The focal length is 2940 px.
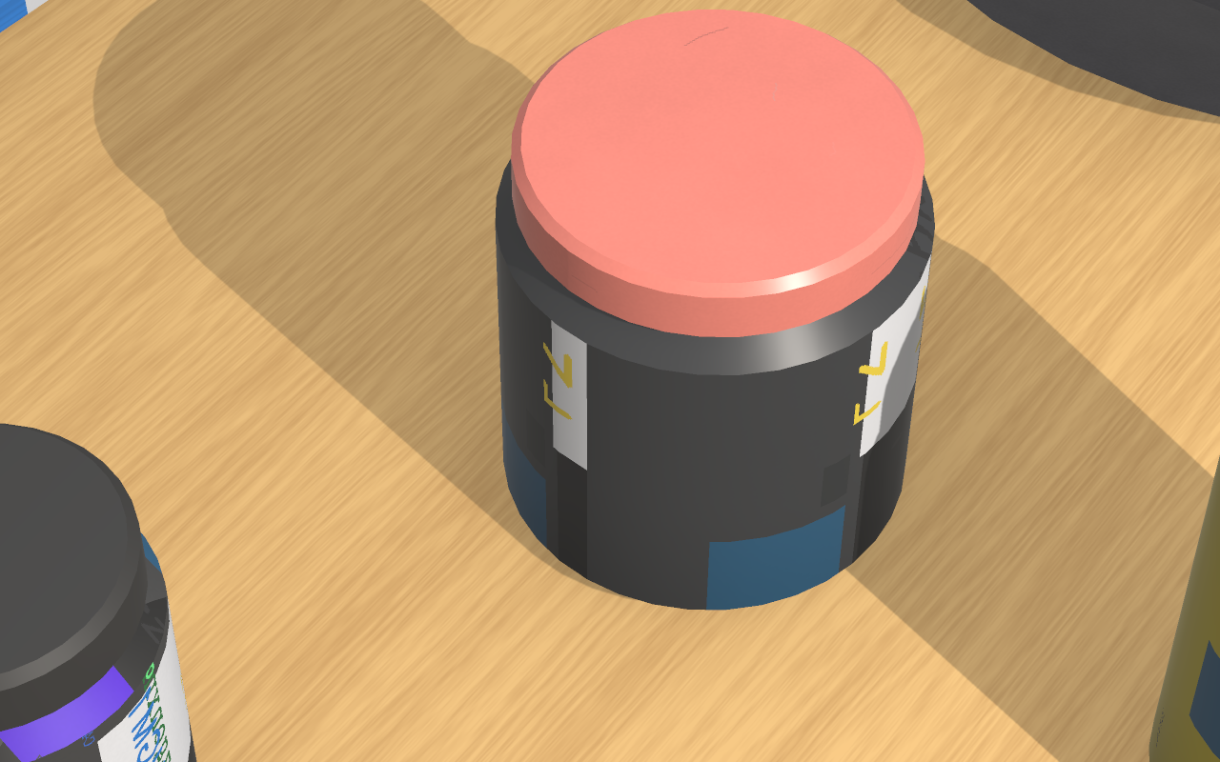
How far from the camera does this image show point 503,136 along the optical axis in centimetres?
72.7

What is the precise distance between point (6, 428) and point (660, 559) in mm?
149

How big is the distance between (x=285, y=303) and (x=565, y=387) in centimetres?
12.4

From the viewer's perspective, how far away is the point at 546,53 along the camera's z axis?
0.747m

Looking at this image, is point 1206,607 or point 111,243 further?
point 111,243

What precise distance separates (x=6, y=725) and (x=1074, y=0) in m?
0.364

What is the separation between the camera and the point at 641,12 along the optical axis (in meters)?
0.758

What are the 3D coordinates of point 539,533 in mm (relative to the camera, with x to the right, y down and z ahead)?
(-15, 33, 632)

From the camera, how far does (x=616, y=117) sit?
0.585 meters

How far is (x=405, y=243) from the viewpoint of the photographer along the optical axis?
70.2 cm

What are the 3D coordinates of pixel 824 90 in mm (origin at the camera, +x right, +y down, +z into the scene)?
(43, -59, 591)

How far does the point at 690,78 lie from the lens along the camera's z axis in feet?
1.945

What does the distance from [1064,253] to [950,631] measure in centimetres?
11.8

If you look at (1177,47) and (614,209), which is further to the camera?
(1177,47)

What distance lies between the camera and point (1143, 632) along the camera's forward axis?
0.627m

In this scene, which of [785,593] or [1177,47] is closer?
[785,593]

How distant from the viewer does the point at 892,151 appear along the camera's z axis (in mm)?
579
